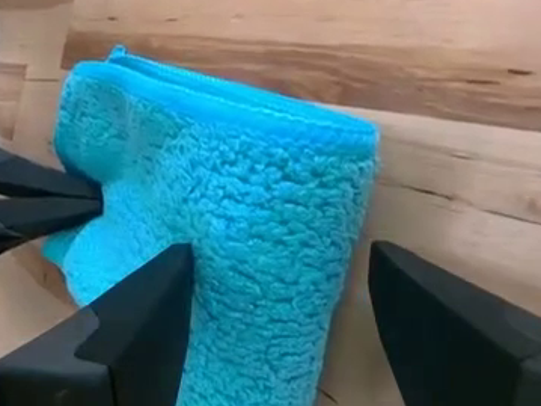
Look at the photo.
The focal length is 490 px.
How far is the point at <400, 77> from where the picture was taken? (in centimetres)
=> Estimated at 12.3 centimetres.
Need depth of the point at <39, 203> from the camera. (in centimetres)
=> 17.1 centimetres.
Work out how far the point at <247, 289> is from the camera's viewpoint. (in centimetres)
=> Depth: 10.9 centimetres.
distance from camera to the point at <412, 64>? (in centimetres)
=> 12.2 centimetres or so.
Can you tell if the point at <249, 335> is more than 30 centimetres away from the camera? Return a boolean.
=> False
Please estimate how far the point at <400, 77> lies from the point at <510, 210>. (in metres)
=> I get 0.041 metres.
